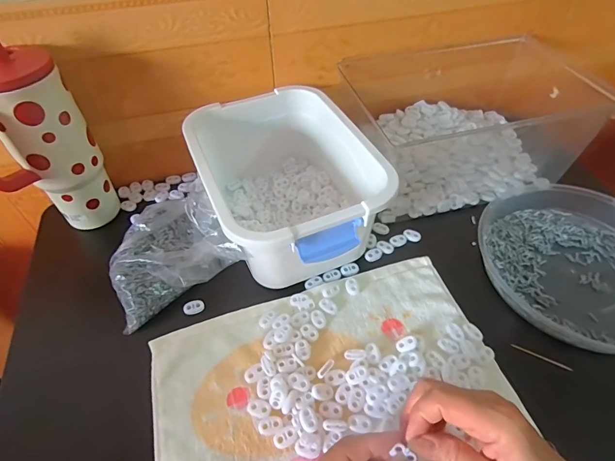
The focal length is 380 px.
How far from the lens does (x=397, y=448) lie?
0.274m

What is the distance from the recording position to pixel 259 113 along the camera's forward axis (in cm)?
53.4

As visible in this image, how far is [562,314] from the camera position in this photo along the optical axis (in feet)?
1.399

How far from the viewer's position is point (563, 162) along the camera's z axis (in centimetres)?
55.0

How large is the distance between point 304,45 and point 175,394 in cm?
44.6

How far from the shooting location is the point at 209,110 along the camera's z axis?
0.499 meters

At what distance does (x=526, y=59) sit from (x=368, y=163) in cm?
37.4

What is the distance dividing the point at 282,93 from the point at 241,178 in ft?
0.453

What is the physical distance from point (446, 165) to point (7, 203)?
2.109 ft

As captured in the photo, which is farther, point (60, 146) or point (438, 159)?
point (438, 159)

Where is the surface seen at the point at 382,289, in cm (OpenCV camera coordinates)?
(8.8, 7.0, 44.9)

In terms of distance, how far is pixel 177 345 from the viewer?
0.404 metres

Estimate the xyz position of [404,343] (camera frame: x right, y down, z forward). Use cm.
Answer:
(10.1, 11.7, 39.6)

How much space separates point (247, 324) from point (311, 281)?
0.297 feet

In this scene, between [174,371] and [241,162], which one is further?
[241,162]

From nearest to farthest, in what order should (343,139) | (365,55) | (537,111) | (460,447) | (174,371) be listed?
1. (460,447)
2. (174,371)
3. (343,139)
4. (365,55)
5. (537,111)

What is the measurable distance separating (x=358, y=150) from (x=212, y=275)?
22.5 cm

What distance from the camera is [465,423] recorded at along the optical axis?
0.827ft

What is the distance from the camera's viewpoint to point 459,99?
711mm

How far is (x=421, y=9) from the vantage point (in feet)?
1.674

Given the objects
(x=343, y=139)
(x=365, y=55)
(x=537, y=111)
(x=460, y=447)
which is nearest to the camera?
(x=460, y=447)

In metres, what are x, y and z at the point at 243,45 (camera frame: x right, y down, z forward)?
(-0.081, -0.235, 0.486)

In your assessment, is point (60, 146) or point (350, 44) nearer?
point (60, 146)
